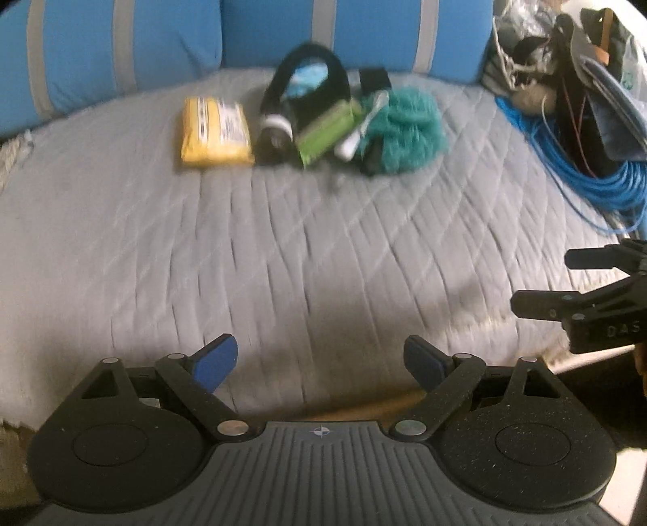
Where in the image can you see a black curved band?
(311, 77)

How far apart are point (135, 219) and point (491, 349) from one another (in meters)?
0.418

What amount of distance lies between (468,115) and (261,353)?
0.536 meters

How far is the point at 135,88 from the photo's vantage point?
433mm

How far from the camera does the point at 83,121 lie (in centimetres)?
39.8

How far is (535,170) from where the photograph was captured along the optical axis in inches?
16.29

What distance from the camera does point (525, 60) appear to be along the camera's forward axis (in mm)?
446

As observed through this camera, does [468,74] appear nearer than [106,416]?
No

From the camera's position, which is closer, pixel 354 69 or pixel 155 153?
pixel 155 153

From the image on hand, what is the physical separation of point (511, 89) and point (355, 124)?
0.520 m

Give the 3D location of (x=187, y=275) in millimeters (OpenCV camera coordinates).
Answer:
(-123, 5, 259)

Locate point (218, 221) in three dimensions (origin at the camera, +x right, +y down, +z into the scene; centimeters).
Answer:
(-10.6, -5.0, 29.4)

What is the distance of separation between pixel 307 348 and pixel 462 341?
158 mm

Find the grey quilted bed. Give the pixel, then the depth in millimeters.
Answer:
(283,251), 283 millimeters

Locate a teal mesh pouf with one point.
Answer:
(404, 130)

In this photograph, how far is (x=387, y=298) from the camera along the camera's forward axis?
0.888 feet

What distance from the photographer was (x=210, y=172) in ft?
1.088

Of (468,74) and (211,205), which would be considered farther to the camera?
(468,74)

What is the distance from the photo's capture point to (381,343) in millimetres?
255

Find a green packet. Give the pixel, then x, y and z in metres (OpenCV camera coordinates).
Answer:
[328,132], at (0.008, -0.160, 0.324)

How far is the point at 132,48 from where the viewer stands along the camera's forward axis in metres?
0.357

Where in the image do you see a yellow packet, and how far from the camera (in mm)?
(214,132), 313 mm
